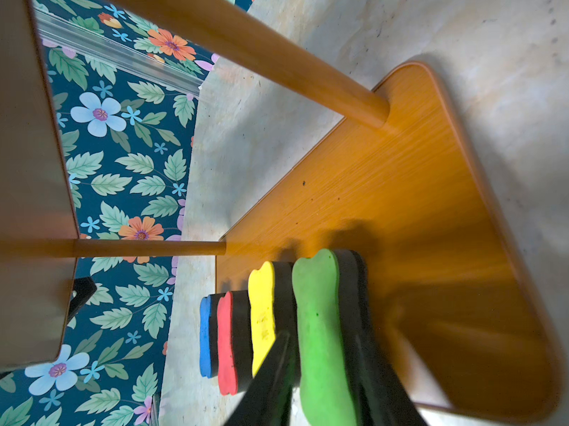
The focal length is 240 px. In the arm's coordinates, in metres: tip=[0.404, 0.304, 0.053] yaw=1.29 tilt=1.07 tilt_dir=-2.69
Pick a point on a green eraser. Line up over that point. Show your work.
Green eraser: at (315, 302)
Where the gripper would land: (337, 339)
Offset right in the picture ≈ -0.013 m
Offset up in the picture ≈ 0.013 m
Picture right, in the arm's axes = (cos(yaw), sin(yaw)) = (cos(1.29), sin(1.29)) = (0.277, 0.961)
Picture up, in the arm's axes = (-sin(yaw), cos(yaw)) = (-0.961, 0.277)
Move = offset right * picture right + offset up * picture up = -0.013 * (0.277, 0.961) + 0.013 * (-0.961, 0.277) = (-0.016, -0.009) m
Goal = tip + move = (0.404, 0.304) + (-0.016, -0.009) = (0.388, 0.295) m
Distance to move = sqrt((-0.016)^2 + (-0.009)^2) = 0.018 m
Lined up before the move (within 0.02 m)? 0.018 < 0.02, so yes
